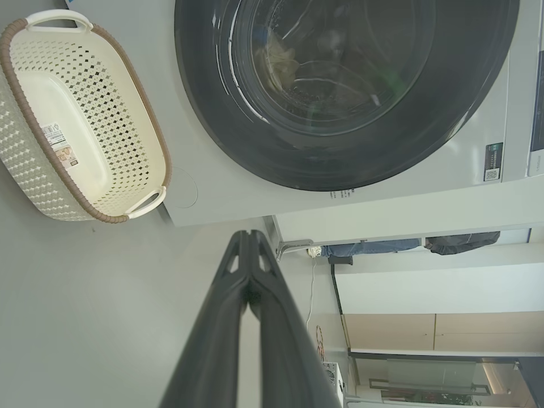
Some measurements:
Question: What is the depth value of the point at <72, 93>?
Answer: 481 mm

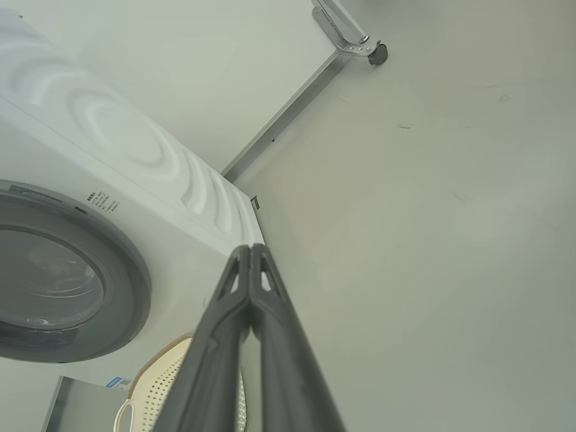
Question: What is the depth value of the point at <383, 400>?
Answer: 466 mm

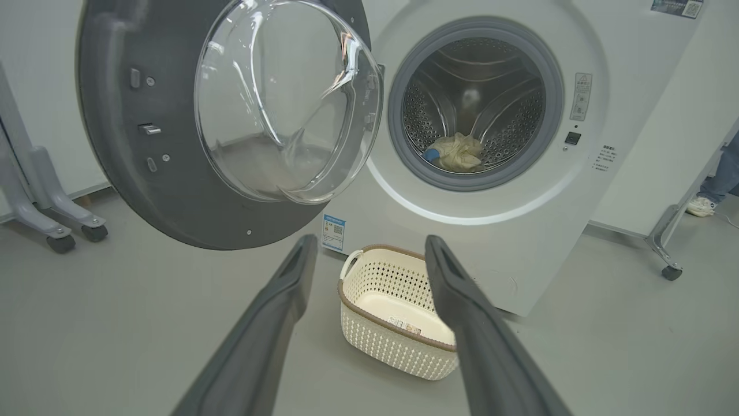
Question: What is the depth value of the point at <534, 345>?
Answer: 673 mm

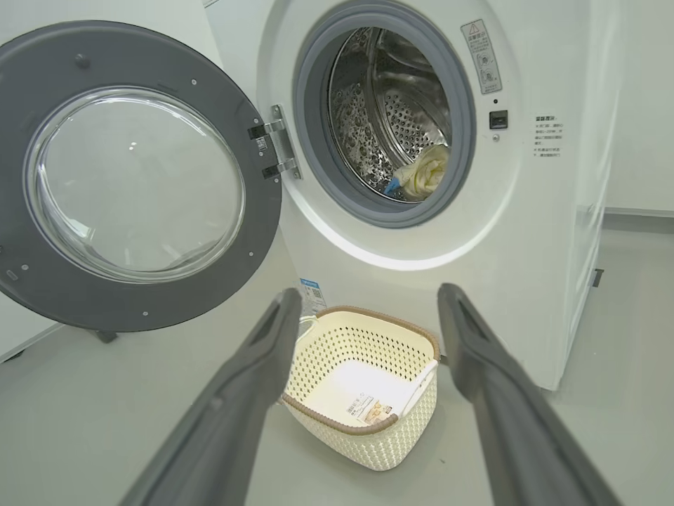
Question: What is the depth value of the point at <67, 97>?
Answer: 464 mm

